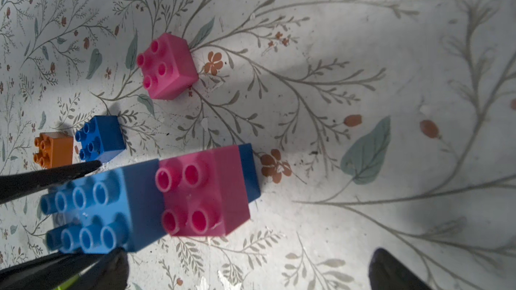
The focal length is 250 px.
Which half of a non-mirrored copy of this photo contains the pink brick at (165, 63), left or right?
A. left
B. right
A. left
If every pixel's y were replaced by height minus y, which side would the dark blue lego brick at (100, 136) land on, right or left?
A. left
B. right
A. left
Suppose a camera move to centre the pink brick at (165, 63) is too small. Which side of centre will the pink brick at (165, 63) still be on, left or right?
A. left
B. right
A. left
